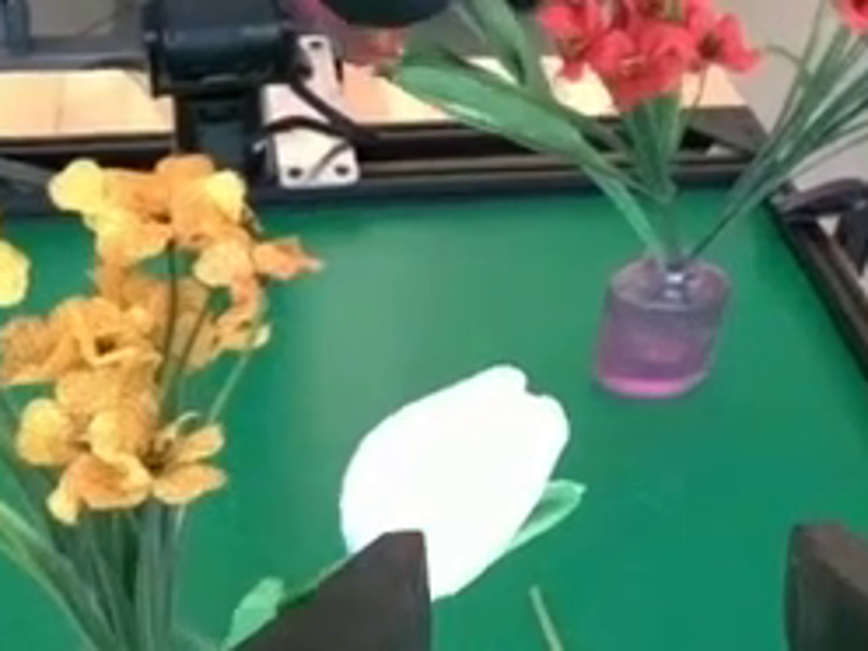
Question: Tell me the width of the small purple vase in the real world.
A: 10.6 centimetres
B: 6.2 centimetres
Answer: B

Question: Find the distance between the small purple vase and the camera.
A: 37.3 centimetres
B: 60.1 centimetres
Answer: B

